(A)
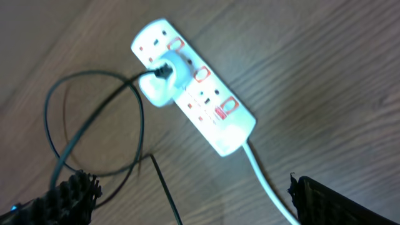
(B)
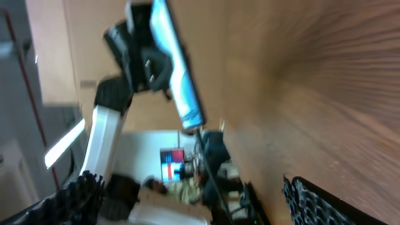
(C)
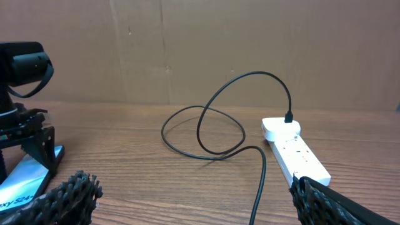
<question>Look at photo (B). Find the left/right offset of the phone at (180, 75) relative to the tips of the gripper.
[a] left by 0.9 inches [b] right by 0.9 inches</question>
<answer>a</answer>
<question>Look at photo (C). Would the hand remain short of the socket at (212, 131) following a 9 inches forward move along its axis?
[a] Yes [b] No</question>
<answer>a</answer>
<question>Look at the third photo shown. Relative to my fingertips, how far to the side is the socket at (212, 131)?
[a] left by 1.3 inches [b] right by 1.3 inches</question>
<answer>b</answer>
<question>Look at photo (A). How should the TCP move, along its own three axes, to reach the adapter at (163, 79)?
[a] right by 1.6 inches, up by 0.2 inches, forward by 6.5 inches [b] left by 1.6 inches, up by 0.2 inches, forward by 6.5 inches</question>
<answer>b</answer>
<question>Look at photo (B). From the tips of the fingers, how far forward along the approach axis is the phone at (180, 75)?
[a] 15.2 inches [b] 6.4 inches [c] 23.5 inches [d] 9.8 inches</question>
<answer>b</answer>
